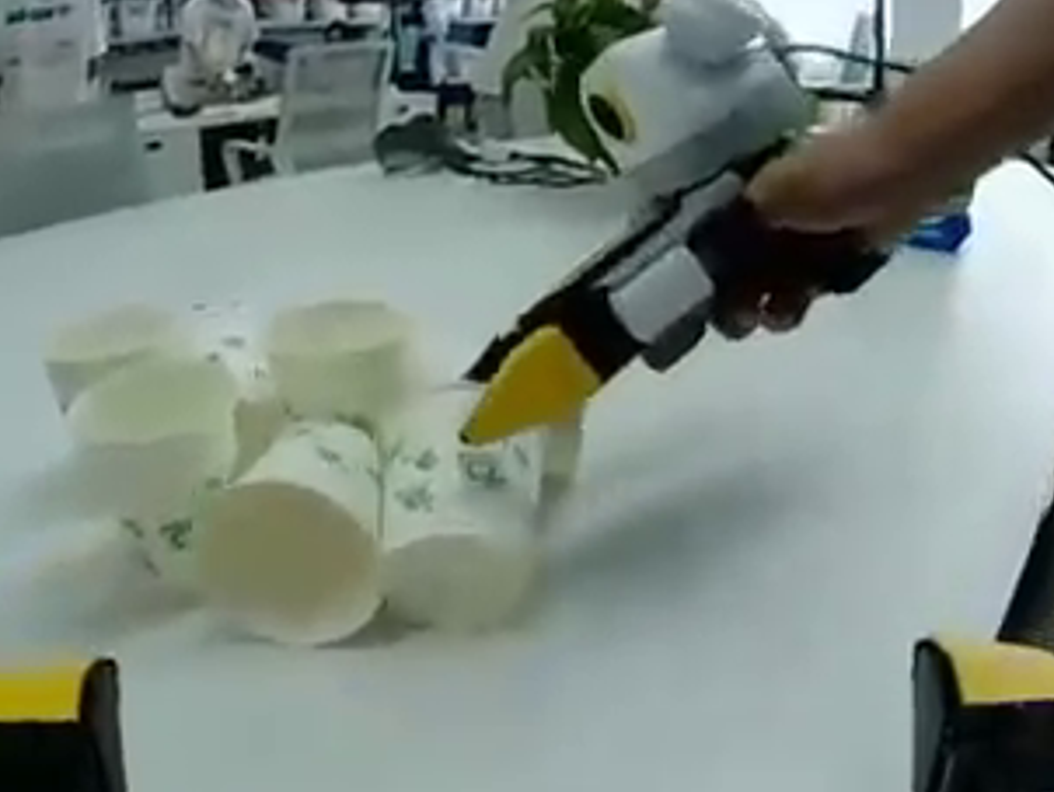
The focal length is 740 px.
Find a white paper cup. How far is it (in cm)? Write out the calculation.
Pixel: (340, 354)
Edge pixels: (273, 364), (413, 364)
Apparent size = 413 − 273 = 140 px
Physical size ≈ 6.3 cm
Depth = focal length × physical size ÷ apparent size = 740 × 6.3 ÷ 140 = 33.3 cm
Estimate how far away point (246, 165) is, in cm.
251.6
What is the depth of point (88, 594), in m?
0.276
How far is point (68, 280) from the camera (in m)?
0.708
